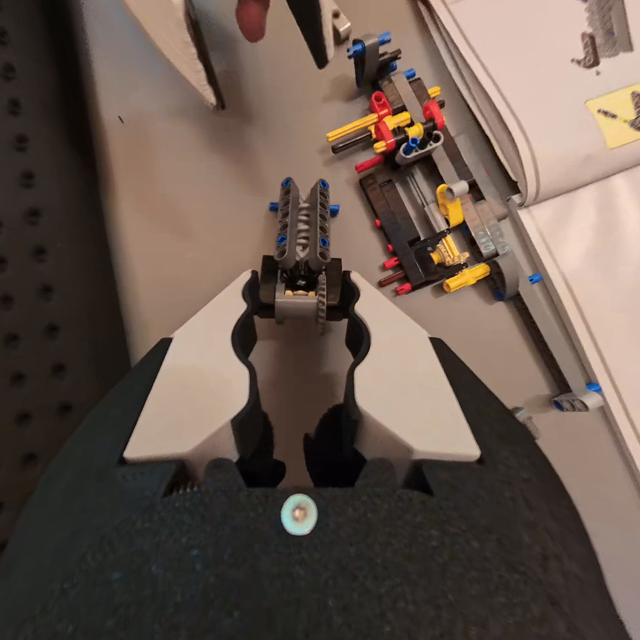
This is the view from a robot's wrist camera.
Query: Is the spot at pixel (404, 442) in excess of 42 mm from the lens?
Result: Yep
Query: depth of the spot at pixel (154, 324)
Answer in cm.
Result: 17.7
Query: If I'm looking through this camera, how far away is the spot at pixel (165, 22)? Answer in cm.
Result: 8.3
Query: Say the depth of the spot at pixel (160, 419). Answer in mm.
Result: 68
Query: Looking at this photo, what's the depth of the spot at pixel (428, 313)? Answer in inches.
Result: 6.9
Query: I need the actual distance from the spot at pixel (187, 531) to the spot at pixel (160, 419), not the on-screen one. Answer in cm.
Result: 2.8
